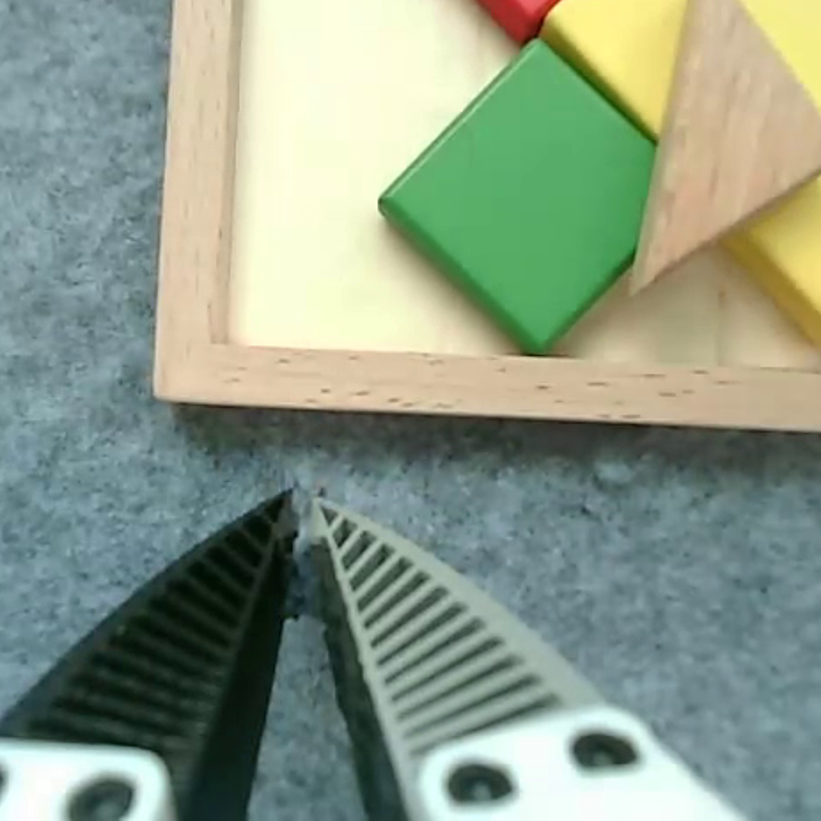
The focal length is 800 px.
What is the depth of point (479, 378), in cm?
12.3
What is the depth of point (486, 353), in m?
0.128
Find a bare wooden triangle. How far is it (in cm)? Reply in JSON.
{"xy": [733, 130], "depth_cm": 10.9}
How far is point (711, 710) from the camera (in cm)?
12.5
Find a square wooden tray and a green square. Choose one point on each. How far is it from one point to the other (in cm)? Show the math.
Square wooden tray: pixel (492, 389), depth ≈ 12.2 cm
Green square: pixel (525, 192), depth ≈ 11.9 cm
Offset across the image ≈ 3.0 cm
Depth offset = 12.2 - 11.9 = 0.3 cm
Straight-line distance = sqrt(offset across the image^2 + depth offset^2) = sqrt(3.0^2 + 0.3^2) = 3.0 cm
